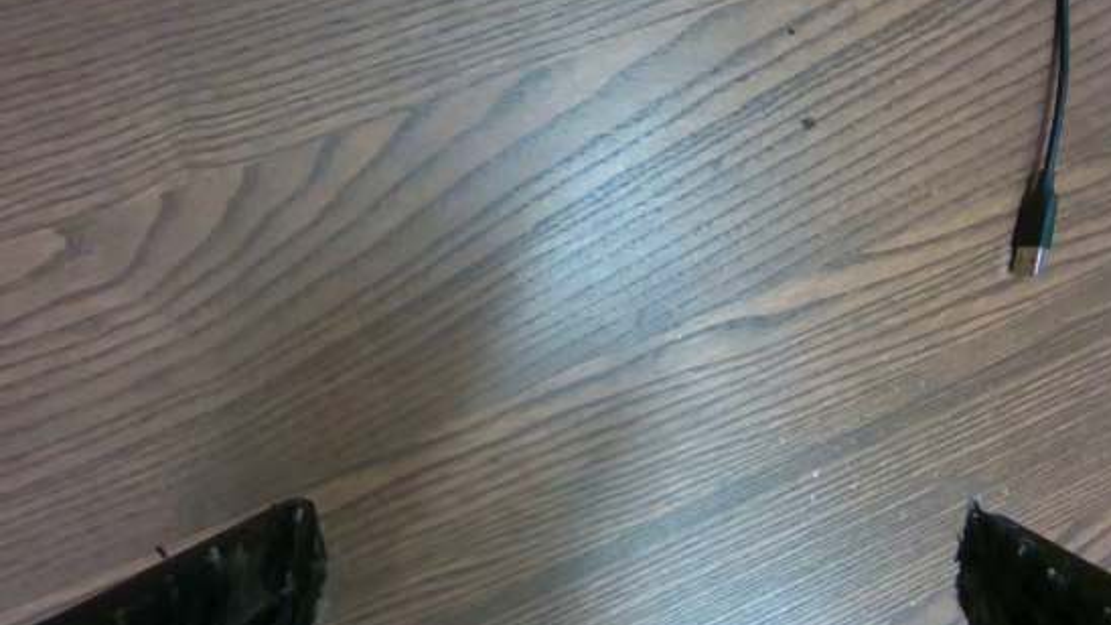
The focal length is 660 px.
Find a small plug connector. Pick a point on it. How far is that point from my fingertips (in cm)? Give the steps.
Where the fingertips would meet: at (645, 541), depth ≈ 9.5 cm
Small plug connector: at (1034, 234), depth ≈ 30.8 cm
Forward = object depth - fingertip depth = 30.8 - 9.5 = 21.3 cm
Right of the fingertips ≈ 18.1 cm
Down from the fingertips ≈ -6.8 cm
Distance = √(forward² + right² + down²) = √(21.3² + 18.1² + (-6.8)²) = 28.8 cm
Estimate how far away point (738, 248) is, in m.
0.284
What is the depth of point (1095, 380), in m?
0.320
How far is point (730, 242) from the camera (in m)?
0.283
